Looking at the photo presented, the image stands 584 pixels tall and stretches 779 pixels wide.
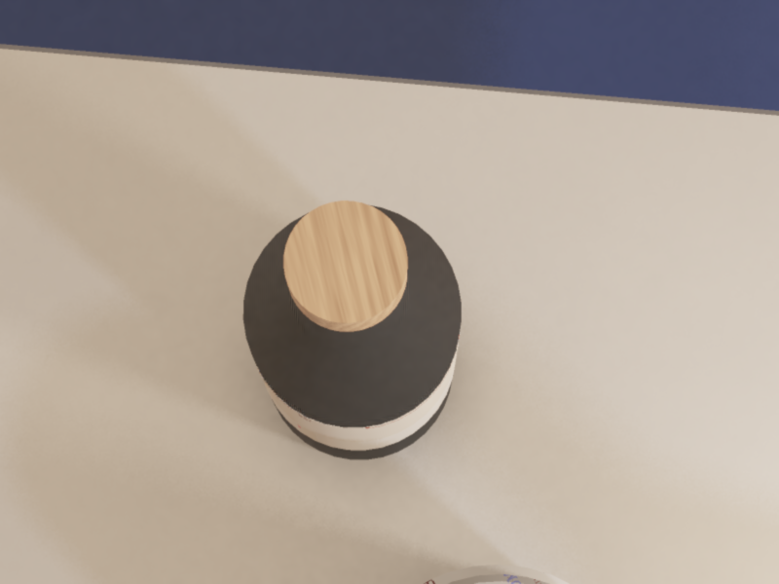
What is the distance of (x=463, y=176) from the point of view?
934 mm

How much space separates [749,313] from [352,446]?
0.477 feet

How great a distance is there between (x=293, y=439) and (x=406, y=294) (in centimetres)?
19.9

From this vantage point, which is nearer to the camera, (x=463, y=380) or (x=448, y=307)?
(x=448, y=307)

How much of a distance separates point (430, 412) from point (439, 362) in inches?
3.34

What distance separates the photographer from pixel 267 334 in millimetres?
771

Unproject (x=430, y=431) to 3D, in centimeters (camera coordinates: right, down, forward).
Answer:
(1.3, 4.5, 92.3)

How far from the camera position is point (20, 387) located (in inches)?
36.42

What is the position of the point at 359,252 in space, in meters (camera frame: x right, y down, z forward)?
(-0.007, -0.010, 0.697)

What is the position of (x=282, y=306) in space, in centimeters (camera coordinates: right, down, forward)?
(-2.8, 0.4, 75.5)

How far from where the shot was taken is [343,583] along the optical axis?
916mm

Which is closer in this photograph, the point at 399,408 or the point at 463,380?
the point at 399,408

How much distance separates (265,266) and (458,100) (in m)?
0.177

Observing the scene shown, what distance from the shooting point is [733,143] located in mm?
935

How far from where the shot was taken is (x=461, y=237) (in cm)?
93.1

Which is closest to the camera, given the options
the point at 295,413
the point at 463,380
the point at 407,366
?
the point at 407,366

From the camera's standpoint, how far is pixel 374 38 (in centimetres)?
162.6

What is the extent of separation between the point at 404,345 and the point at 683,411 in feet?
0.624

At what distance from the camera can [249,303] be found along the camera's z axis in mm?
783

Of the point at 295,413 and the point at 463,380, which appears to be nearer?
the point at 295,413

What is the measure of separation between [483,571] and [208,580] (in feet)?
0.493

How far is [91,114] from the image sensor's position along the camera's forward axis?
937mm

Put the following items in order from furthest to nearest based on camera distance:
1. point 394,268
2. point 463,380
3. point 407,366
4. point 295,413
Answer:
1. point 463,380
2. point 295,413
3. point 407,366
4. point 394,268
